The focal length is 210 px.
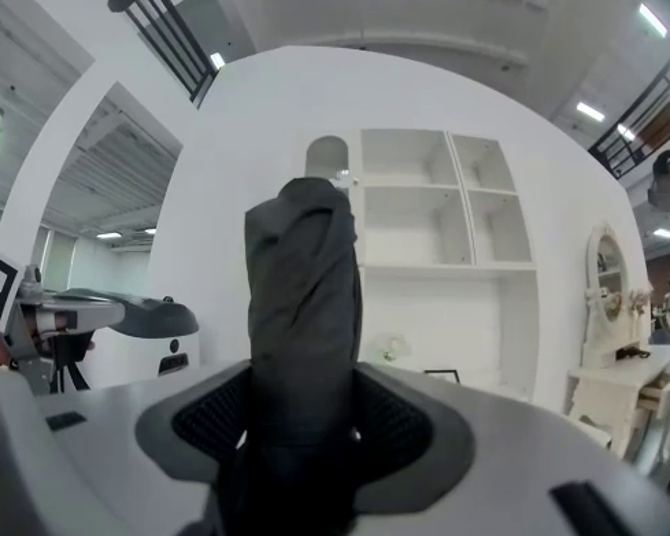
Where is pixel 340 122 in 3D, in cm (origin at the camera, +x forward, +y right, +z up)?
(116.7, 5.8, 93.3)

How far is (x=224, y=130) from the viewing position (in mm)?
1262

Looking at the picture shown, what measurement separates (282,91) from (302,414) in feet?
6.424

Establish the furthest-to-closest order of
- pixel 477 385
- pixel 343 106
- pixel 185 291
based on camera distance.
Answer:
pixel 343 106
pixel 185 291
pixel 477 385

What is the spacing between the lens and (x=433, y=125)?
1.114 meters

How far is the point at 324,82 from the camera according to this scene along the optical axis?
4.221 feet

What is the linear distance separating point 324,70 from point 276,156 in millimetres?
1036

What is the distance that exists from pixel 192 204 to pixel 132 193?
233.4cm

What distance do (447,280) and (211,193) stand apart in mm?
1434

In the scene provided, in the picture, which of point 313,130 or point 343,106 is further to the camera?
point 343,106

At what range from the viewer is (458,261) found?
786 millimetres

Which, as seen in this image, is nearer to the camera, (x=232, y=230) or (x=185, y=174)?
(x=232, y=230)

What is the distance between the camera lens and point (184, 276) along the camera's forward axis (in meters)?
1.041

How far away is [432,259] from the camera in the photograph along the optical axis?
3.087ft

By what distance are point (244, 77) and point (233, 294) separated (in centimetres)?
207.7

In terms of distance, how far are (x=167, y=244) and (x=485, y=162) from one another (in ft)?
6.407

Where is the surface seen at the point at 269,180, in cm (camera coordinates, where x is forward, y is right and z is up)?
(111.0, -37.8, 51.8)

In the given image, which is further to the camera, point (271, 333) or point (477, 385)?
point (477, 385)

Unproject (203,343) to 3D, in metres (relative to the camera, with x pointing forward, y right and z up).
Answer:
(0.952, -0.702, -0.421)

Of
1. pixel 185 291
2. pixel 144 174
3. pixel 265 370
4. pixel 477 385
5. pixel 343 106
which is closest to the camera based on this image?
pixel 265 370

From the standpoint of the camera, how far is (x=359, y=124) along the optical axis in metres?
1.152

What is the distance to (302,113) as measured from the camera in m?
1.217

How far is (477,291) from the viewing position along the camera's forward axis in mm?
901
